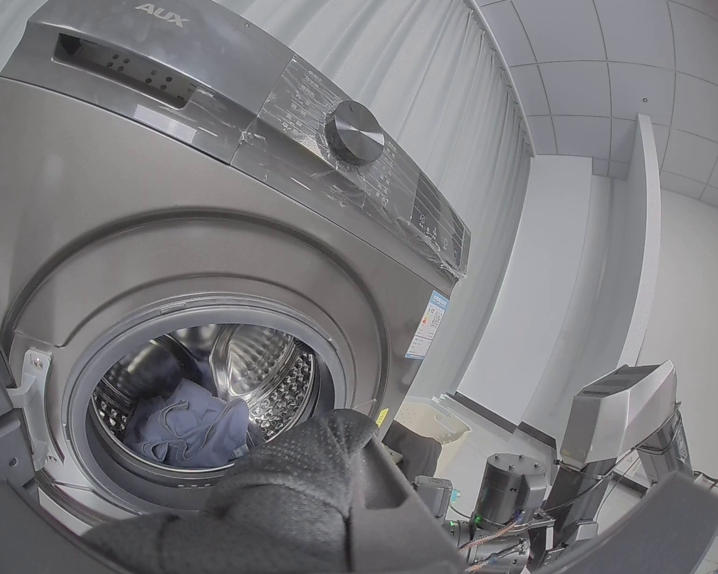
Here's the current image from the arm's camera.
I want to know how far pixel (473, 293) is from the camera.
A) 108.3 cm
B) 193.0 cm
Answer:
B
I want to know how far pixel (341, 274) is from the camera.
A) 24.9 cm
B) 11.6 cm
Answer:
A
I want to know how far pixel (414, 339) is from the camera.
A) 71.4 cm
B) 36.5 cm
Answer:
B
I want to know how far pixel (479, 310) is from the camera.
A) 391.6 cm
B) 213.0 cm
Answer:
B
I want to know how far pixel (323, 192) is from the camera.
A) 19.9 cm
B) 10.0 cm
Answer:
A
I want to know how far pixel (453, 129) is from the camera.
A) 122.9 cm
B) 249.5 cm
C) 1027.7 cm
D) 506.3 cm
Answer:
A
